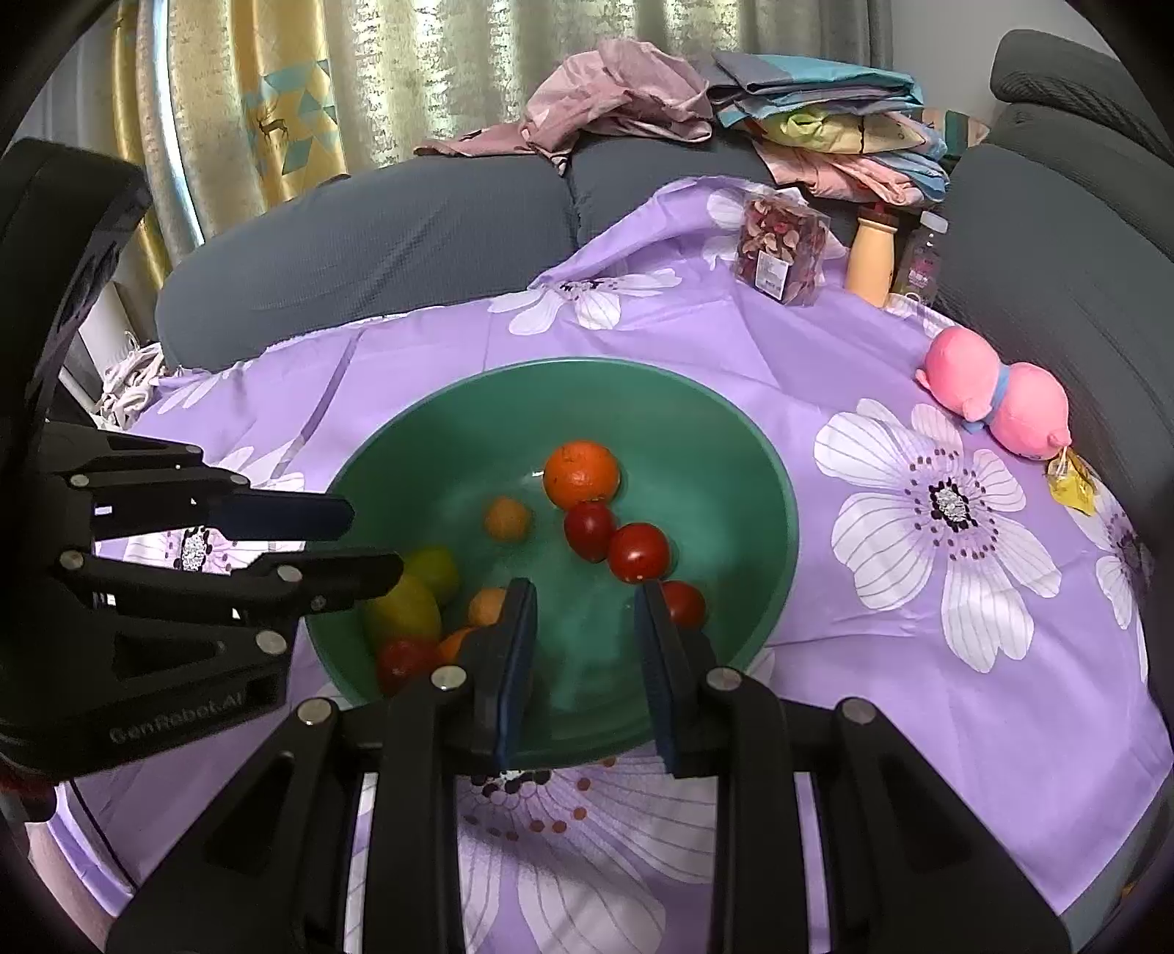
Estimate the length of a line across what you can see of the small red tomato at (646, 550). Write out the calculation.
True span ≈ 3.0 cm
Opposite edges: (607, 558), (668, 546)
Span in pixels = √((668 - 607)² + (558 - 546)²) = 62 px
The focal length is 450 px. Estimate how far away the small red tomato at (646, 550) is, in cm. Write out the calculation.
Depth = focal length × true span / span in pixels = 450 × 3.0 / 62 = 21.8 cm
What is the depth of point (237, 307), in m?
0.504
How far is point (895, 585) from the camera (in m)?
0.210
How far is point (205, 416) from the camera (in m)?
0.393
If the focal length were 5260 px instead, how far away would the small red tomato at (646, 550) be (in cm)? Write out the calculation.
Depth = focal length × true span / span in pixels = 5260 × 3.0 / 62 = 254.5 cm
